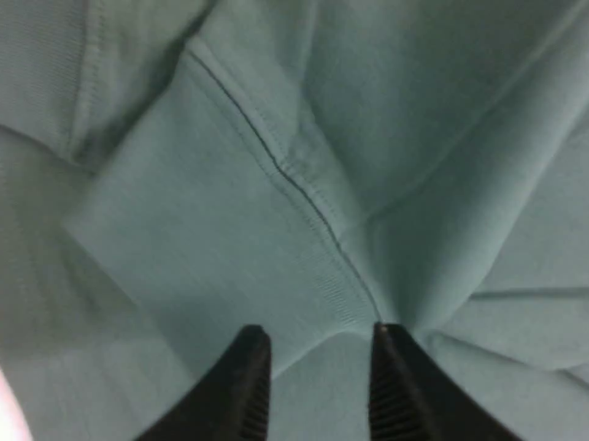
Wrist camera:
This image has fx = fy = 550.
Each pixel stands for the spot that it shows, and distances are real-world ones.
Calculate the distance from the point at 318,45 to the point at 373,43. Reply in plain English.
About 1.5 centimetres.
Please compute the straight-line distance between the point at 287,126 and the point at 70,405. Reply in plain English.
Looks like 13.5 centimetres.
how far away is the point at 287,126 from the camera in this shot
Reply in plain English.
Roughly 15.9 centimetres from the viewpoint.
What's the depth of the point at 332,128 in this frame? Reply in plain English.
The camera is 16.0 centimetres from the point at 332,128.
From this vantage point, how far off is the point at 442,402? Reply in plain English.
Maybe 8.3 centimetres.
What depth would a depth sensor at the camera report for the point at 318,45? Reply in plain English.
Around 15.0 centimetres.
